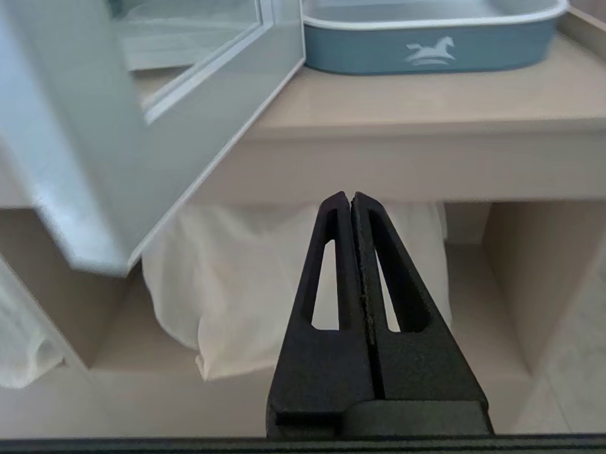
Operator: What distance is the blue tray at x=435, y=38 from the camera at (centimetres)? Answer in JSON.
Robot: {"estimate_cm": 46.3}
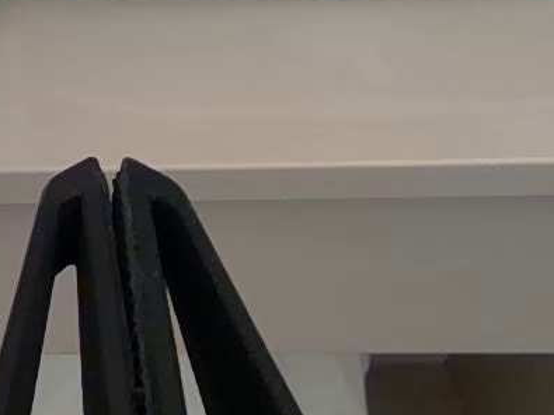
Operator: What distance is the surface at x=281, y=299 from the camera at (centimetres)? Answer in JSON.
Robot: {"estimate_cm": 36.1}
